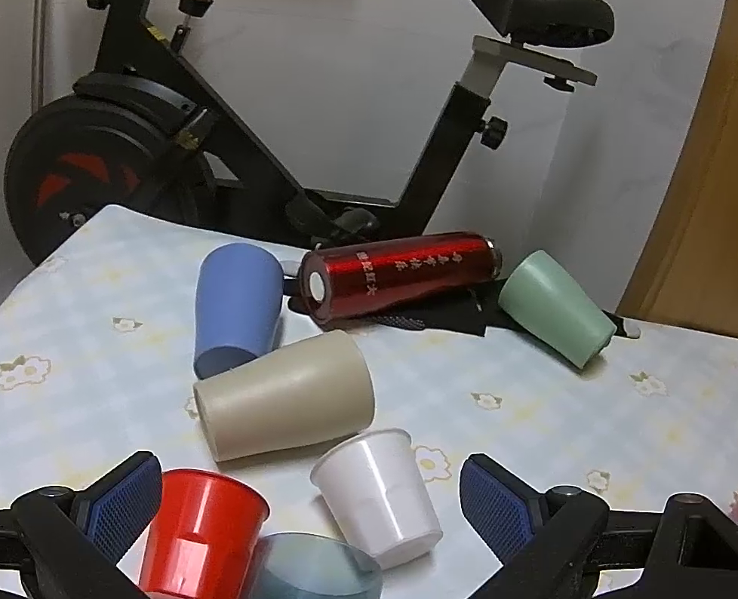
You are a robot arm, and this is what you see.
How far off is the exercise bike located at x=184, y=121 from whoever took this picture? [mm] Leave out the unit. 866
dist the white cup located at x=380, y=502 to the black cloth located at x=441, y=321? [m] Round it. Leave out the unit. 0.25
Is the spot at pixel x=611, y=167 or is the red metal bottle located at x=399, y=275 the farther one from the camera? spot at pixel x=611, y=167
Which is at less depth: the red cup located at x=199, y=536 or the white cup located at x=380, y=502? red cup
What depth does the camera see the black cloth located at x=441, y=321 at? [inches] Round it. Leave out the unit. 20
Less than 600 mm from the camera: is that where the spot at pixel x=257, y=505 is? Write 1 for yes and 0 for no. 1
